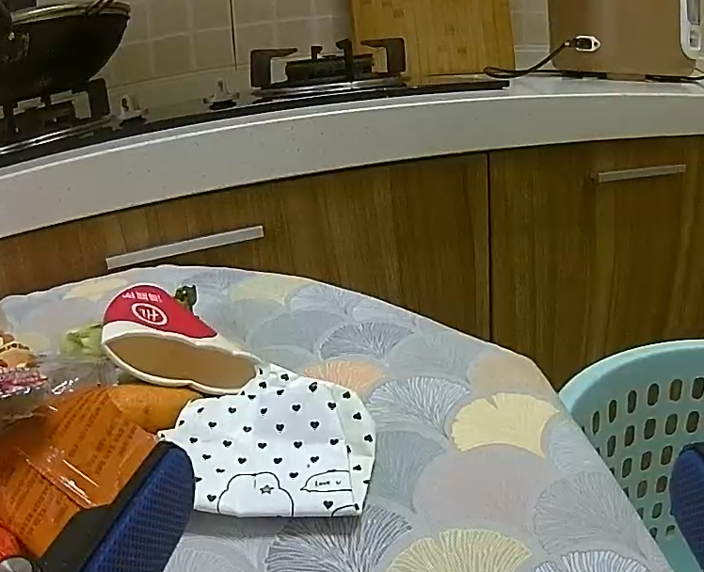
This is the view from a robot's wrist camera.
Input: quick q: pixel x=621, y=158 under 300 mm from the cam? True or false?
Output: False
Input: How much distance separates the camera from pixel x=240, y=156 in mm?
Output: 470 mm
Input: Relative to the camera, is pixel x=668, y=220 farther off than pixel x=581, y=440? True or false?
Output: True
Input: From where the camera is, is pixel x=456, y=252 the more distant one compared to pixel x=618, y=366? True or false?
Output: True
